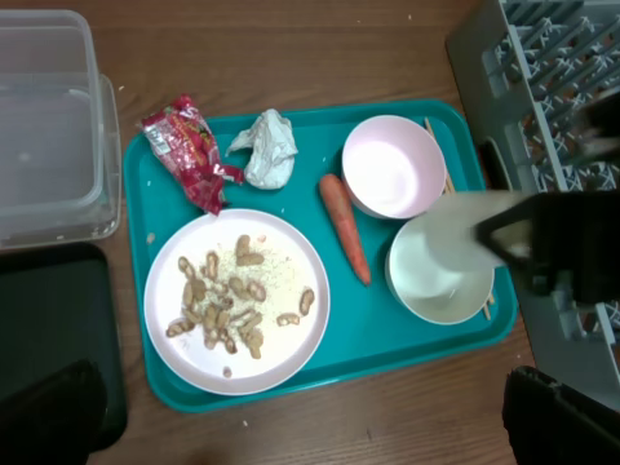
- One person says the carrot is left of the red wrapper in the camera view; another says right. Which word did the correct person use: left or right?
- Right.
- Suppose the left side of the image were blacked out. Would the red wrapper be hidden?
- Yes.
